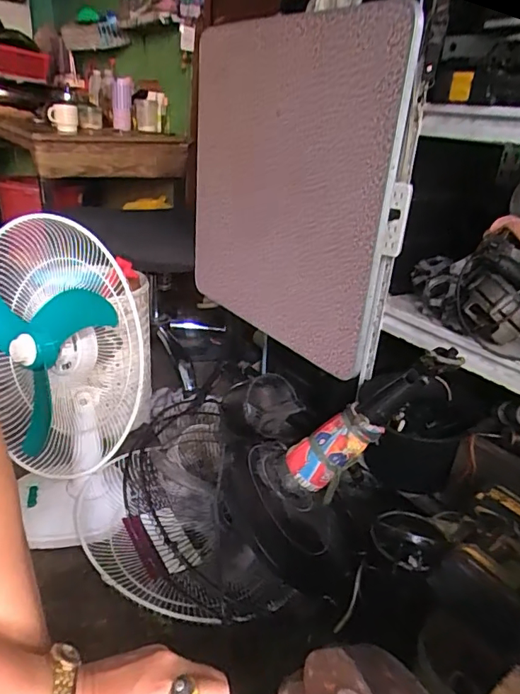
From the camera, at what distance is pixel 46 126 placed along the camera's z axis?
6.579ft

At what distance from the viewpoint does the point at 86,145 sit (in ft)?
6.491

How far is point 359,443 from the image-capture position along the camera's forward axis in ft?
2.668

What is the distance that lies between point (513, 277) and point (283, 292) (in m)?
0.424

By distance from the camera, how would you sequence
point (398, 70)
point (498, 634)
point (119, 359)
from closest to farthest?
point (498, 634), point (398, 70), point (119, 359)

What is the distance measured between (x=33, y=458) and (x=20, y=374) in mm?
156

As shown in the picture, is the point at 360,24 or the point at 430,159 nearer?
the point at 360,24

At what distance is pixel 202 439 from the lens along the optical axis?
3.287 ft

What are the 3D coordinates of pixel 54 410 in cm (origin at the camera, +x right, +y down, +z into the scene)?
(-35.9, 11.1, 86.7)

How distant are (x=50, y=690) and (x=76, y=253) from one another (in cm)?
61.4

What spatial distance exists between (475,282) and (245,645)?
71.6 centimetres

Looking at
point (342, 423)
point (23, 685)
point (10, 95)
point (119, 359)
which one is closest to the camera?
point (23, 685)

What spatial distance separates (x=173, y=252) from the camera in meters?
1.253

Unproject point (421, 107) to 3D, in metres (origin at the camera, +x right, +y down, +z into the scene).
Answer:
(0.277, -0.412, 0.852)

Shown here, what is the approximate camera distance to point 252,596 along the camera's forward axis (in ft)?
2.467

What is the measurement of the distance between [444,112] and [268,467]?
68.3 centimetres

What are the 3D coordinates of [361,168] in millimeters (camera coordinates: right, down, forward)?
(159, -278, 775)

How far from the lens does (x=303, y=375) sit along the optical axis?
4.401 feet

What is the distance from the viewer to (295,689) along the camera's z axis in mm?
252

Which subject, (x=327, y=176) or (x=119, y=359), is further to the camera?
(x=119, y=359)

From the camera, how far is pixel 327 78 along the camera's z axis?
792 mm

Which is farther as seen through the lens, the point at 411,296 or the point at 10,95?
the point at 10,95

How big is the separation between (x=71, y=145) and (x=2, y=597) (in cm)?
196.2
